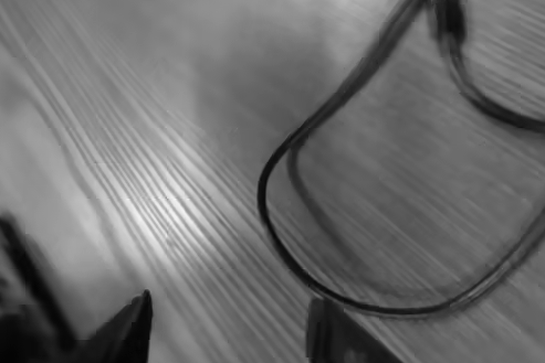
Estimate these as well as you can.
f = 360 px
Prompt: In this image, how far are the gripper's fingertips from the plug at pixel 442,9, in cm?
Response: Roughly 19.1 centimetres

